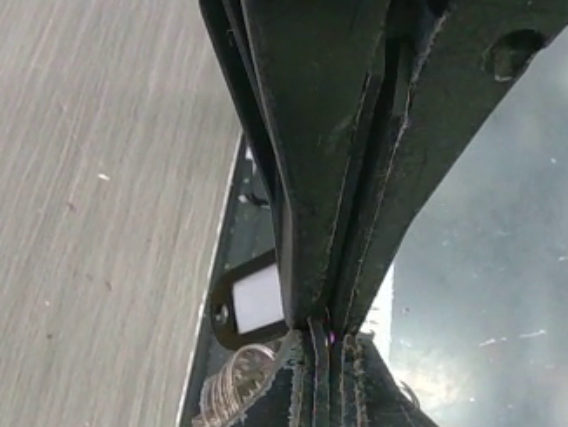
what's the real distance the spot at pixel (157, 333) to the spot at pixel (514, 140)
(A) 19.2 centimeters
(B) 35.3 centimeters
B
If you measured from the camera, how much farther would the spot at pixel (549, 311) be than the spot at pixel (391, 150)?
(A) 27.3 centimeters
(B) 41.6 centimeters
B
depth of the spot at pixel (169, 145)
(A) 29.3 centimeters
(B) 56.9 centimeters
B
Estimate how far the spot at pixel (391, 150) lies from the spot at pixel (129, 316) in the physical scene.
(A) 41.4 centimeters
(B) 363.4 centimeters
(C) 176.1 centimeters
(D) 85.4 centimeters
A
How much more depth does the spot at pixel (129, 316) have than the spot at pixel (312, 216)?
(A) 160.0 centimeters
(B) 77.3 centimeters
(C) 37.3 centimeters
C
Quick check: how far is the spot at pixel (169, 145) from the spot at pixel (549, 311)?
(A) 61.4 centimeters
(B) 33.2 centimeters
B
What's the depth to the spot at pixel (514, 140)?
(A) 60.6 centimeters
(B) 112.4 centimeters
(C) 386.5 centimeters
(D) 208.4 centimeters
A
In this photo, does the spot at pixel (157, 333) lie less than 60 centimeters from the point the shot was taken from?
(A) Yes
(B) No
A
